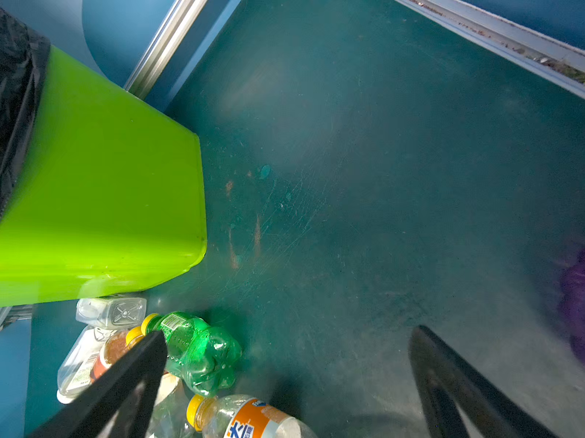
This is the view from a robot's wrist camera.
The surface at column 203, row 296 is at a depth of 35.6 centimeters.
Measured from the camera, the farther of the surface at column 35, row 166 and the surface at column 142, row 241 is the surface at column 142, row 241.
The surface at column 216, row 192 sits 38.0 centimeters from the camera.
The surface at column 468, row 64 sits 22.3 centimeters from the camera.
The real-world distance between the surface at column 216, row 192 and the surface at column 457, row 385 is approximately 35.8 centimeters.
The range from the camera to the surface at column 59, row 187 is 22.4 centimeters.
